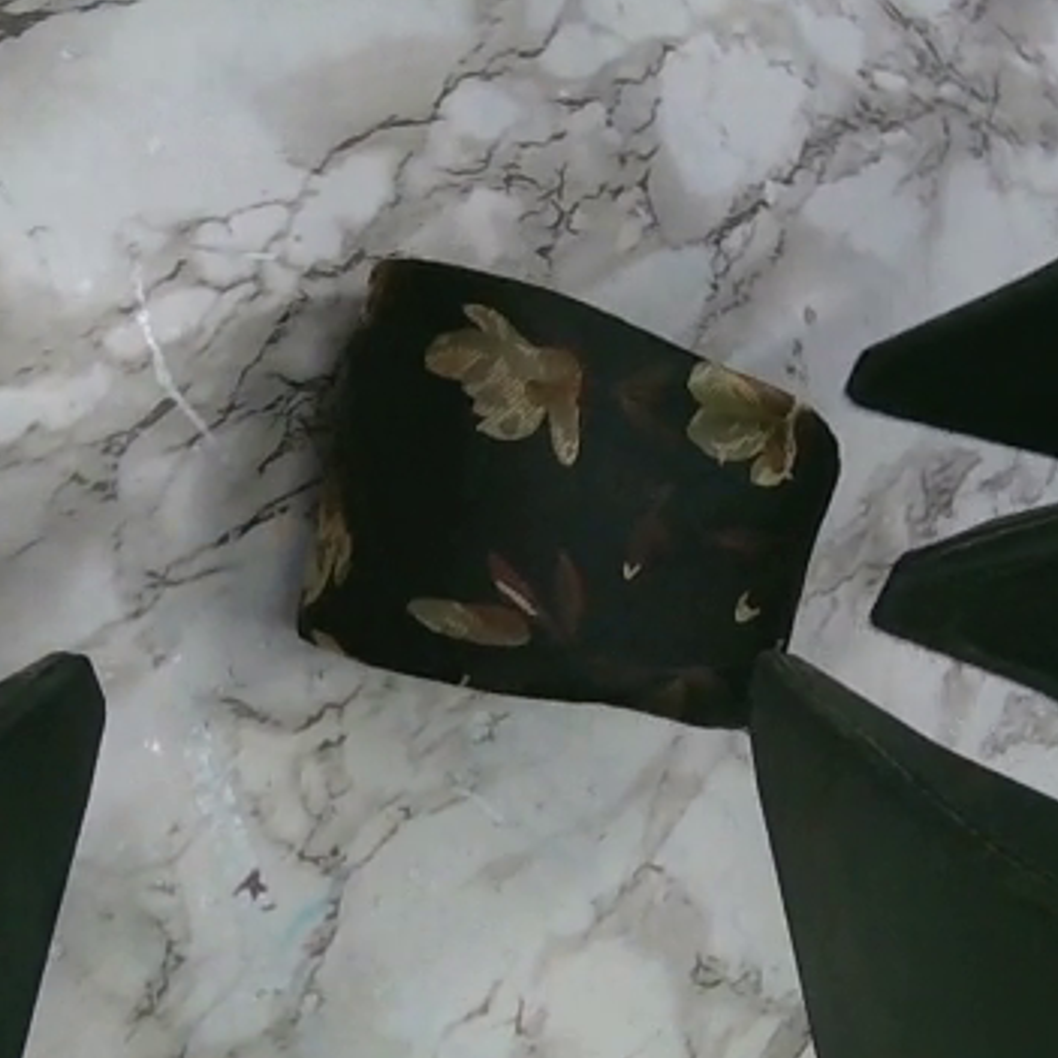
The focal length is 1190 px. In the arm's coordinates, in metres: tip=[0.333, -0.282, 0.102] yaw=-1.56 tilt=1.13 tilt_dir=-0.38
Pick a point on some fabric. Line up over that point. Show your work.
Fabric: at (571, 510)
Going straight down, the gripper lands at: (147, 678)
Offset right in the image ≈ 0.048 m
Offset up in the image ≈ 0.027 m
Image right, in the arm's axes = (cos(yaw), sin(yaw)) = (cos(-1.56), sin(-1.56)) = (0.011, -1.000)
Image up, in the arm's axes = (-sin(yaw), cos(yaw)) = (1.000, 0.011)
Move = offset right · image right + offset up · image up = 0.048 · (0.011, -1.000) + 0.027 · (1.000, 0.011) = (0.028, -0.048) m
Goal = tip + move = (0.333, -0.282) + (0.028, -0.048) = (0.361, -0.330) m
Distance to move = √(0.028² + (-0.048)²) = 0.056 m
Lined up before moving (within 0.02 m)? 0.056 ≥ 0.02, so no
